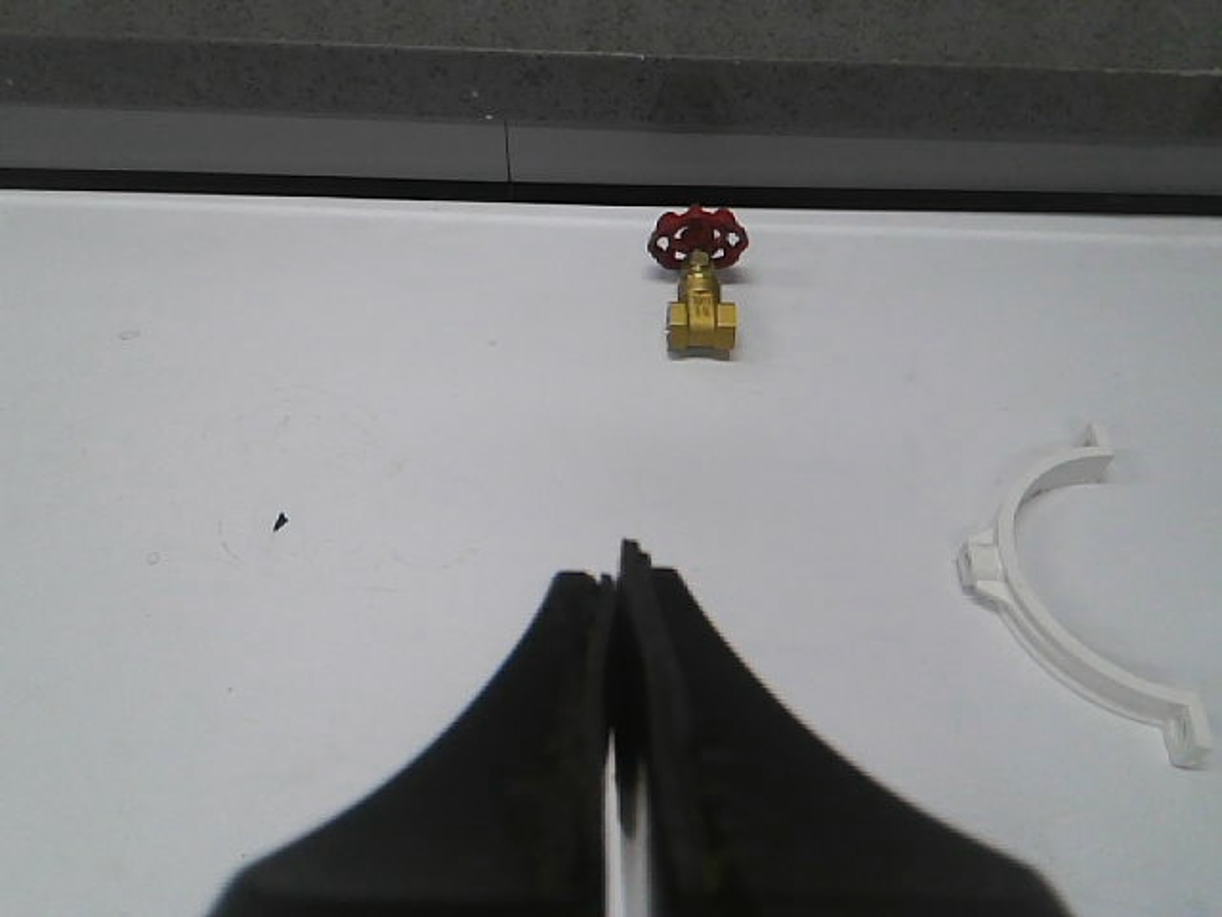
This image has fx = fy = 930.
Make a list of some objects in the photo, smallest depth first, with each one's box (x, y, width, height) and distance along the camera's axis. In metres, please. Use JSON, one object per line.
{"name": "white curved plastic part", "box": [959, 424, 253, 344], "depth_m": 0.381}
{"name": "brass valve with red handle", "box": [647, 204, 101, 149], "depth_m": 0.492}

